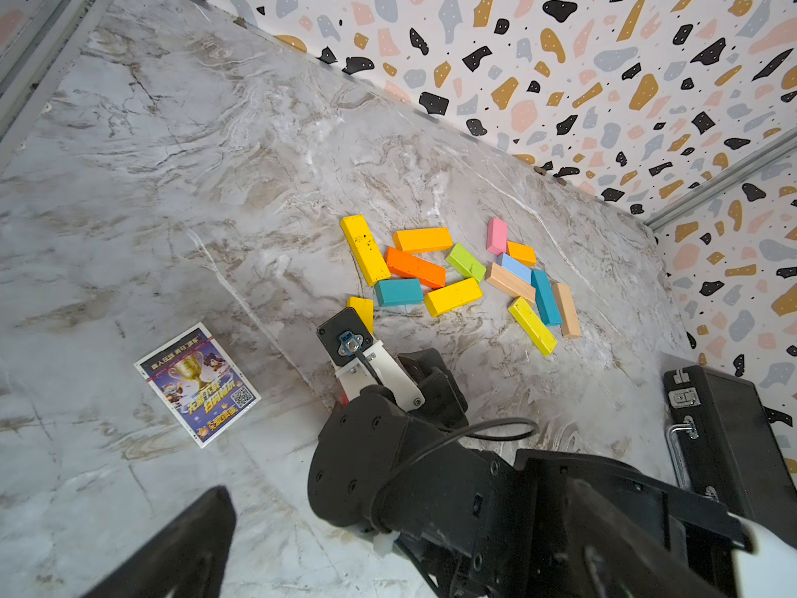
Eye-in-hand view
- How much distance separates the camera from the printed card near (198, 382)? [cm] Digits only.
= 29.6
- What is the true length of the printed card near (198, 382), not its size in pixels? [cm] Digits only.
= 8.8
